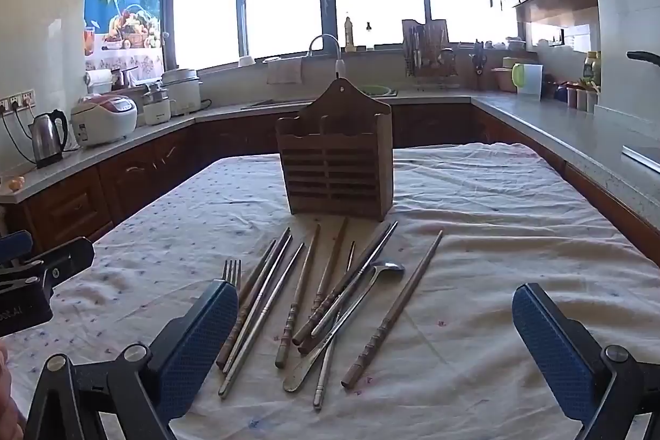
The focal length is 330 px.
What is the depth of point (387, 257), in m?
0.347
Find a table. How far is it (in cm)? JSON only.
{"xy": [500, 435], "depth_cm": 14.3}
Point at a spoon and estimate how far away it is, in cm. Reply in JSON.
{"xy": [387, 270], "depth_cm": 32.4}
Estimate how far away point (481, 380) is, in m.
0.187
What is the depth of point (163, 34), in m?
2.007
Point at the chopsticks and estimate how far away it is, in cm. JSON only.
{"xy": [393, 316], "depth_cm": 25.8}
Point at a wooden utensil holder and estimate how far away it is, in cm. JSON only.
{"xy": [336, 167], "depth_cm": 42.6}
